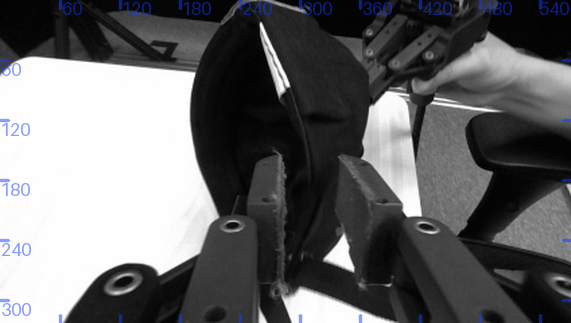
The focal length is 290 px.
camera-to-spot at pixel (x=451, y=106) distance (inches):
54.5
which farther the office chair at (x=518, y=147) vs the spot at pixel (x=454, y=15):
office chair at (x=518, y=147)
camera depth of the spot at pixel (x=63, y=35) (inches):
48.5
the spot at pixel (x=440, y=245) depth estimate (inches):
2.5
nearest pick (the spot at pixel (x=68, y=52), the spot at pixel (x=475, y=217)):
spot at pixel (x=475, y=217)
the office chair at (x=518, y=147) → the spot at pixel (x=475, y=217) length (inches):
8.4
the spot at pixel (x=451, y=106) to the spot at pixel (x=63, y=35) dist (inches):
69.4
